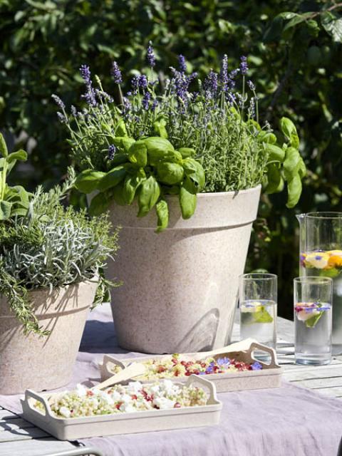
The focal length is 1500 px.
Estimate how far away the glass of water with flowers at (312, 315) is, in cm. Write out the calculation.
Edge pixels: (312, 276), (312, 364)
Physical size ≈ 14.2 cm
Size in pixels = 364 - 276 = 88 px
Depth = focal length × physical size / size in pixels = 1500 × 14.2 / 88 = 242.0 cm
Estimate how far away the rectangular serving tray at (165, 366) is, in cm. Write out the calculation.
Edge pixels: (100, 379), (278, 361)
Physical size ≈ 27.2 cm
Size in pixels = √((278 - 100)² + (379 - 361)²) = 179 px
Depth = focal length × physical size / size in pixels = 1500 × 27.2 / 179 = 227.9 cm
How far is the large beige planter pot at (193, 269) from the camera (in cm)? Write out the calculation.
Edge pixels: (174, 197), (174, 353)
Physical size ≈ 25.7 cm
Size in pixels = 353 - 197 = 156 px
Depth = focal length × physical size / size in pixels = 1500 × 25.7 / 156 = 247.1 cm
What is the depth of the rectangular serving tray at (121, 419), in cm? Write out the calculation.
Edge pixels: (23, 417), (219, 400)
Physical size ≈ 27.4 cm
Size in pixels = √((219 - 23)² + (417 - 400)²) = 197 px
Depth = focal length × physical size / size in pixels = 1500 × 27.4 / 197 = 208.6 cm
